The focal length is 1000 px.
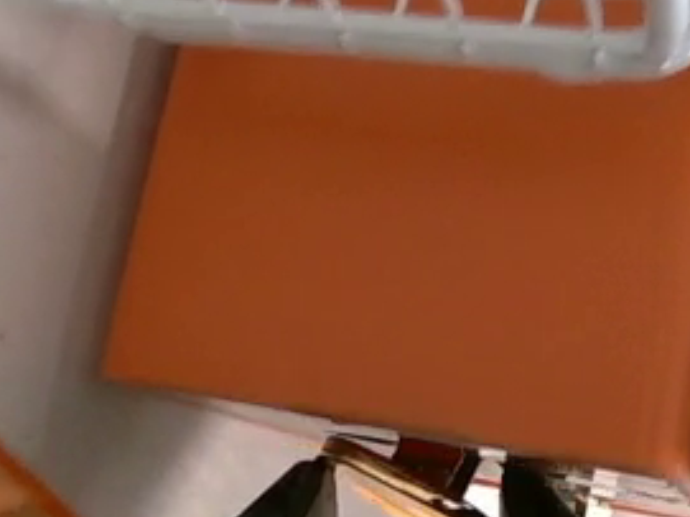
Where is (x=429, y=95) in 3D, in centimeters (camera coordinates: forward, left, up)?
(11.6, -1.0, 1.8)

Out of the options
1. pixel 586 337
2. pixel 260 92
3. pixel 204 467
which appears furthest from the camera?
pixel 204 467

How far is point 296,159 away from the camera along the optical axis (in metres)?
0.121

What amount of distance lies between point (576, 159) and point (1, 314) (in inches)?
2.62

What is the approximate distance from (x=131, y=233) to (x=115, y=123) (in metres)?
0.014

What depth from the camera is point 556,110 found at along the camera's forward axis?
10.9cm

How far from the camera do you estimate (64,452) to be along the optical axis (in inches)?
5.02

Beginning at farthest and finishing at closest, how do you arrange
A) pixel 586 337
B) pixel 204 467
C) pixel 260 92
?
pixel 204 467
pixel 260 92
pixel 586 337

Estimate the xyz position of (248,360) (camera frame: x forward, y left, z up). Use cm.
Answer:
(11.7, 1.1, -1.2)

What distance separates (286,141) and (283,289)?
0.018 m

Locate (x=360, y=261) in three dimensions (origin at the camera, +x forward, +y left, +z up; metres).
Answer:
(0.114, -0.002, 0.000)

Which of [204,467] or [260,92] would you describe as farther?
[204,467]

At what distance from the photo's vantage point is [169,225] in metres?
0.126

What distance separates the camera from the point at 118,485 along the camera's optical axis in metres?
0.137

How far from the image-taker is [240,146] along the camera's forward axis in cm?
12.4

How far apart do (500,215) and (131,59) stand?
55 millimetres

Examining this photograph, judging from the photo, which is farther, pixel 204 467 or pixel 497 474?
pixel 204 467

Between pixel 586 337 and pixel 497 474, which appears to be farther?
pixel 497 474

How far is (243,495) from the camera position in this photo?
16.9cm

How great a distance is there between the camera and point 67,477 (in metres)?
0.128

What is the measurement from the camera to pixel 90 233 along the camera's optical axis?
129 millimetres

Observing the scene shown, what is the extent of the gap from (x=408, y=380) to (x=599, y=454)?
0.073ft

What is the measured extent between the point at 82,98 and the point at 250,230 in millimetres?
26
